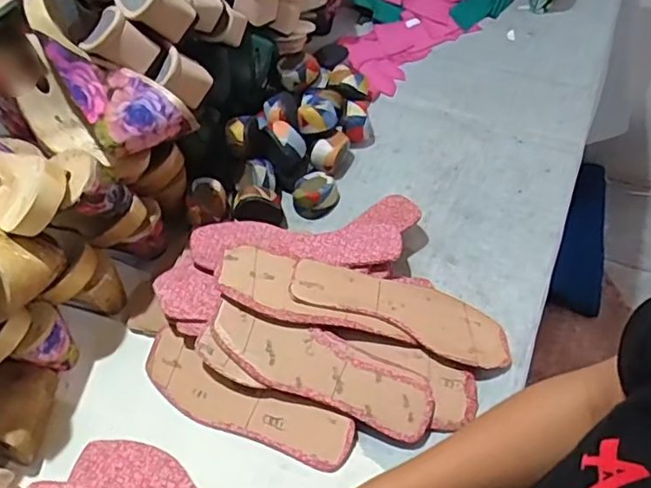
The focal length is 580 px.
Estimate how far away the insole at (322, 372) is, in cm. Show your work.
Edges: (212, 323), (432, 414)
Real size ≈ 24.4 cm
Size in pixels = sqrt((432 - 212)^2 + (414 - 323)^2) = 238 px
Distance = focal length * real size / size in pixels = 580 * 24.4 / 238 = 59.5 cm
